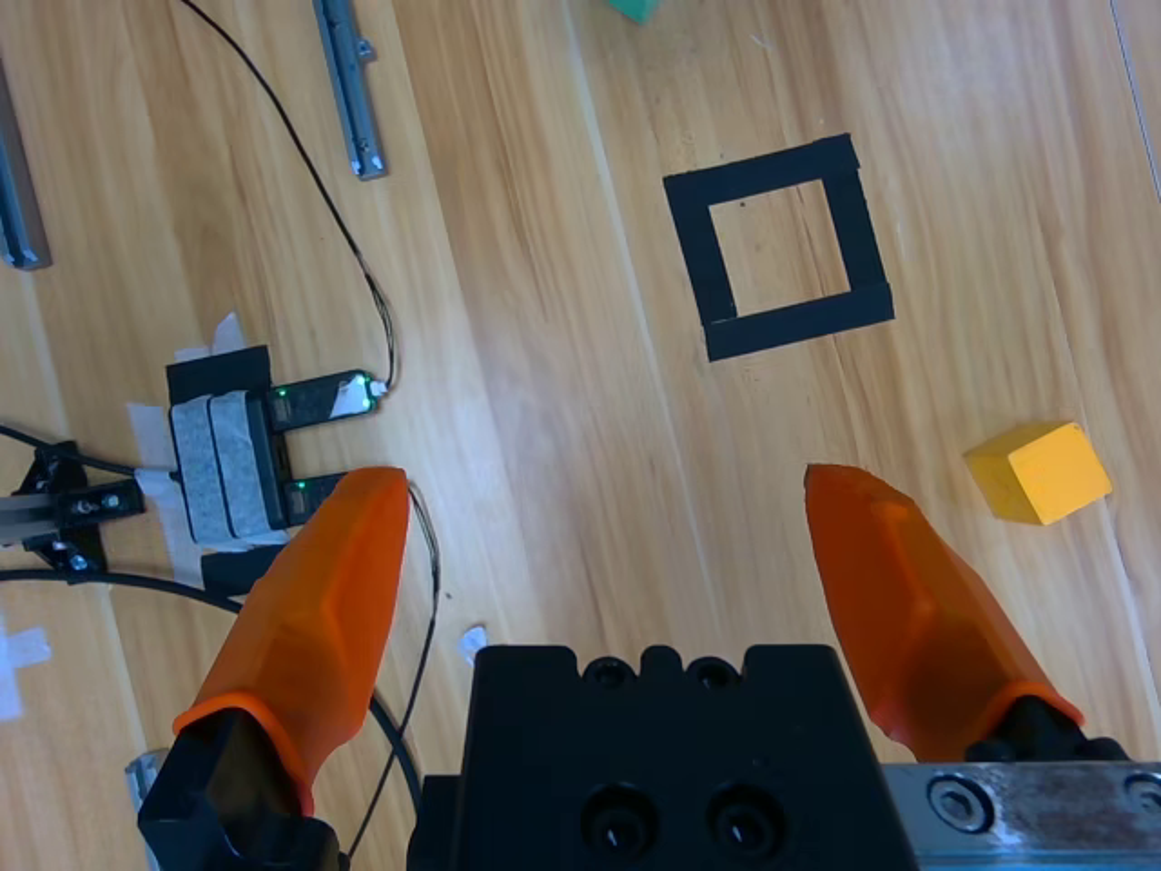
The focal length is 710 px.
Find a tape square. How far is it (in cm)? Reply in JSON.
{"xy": [797, 322], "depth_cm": 37.9}
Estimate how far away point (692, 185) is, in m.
0.38
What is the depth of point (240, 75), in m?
0.38
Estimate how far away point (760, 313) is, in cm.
37.9
